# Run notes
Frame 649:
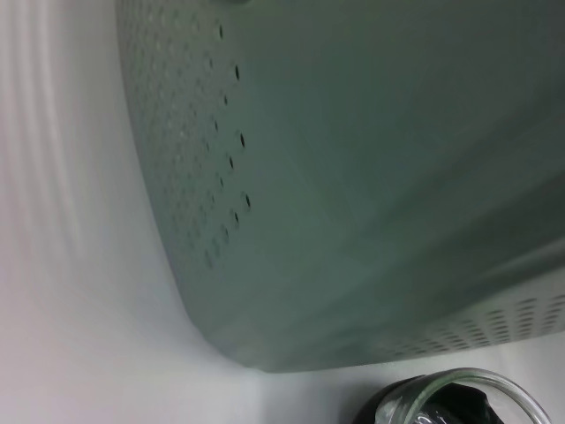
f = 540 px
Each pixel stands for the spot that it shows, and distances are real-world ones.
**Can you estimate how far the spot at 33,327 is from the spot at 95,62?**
0.119 metres

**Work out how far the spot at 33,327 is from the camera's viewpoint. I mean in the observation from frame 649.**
0.189 metres

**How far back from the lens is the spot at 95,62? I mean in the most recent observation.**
0.241 metres

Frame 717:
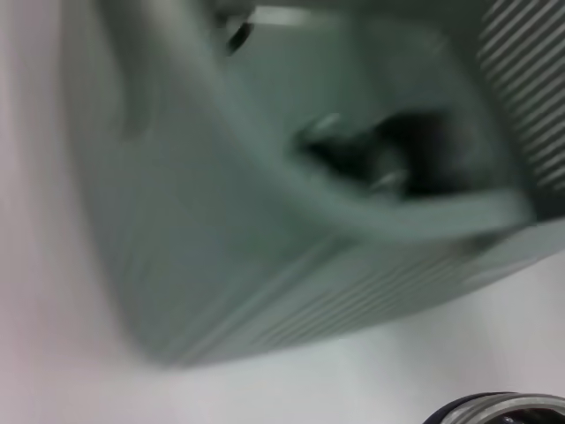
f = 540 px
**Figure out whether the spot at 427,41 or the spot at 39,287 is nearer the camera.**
the spot at 39,287

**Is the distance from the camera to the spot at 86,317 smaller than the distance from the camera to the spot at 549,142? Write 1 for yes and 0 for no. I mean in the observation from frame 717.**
1

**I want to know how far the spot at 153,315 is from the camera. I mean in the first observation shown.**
0.206 metres

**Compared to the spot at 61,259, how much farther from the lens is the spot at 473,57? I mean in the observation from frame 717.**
0.153 metres

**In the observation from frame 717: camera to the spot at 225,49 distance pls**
0.410 metres

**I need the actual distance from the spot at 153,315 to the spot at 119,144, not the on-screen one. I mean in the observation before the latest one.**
0.075 metres

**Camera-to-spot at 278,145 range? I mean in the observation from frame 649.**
0.109 metres

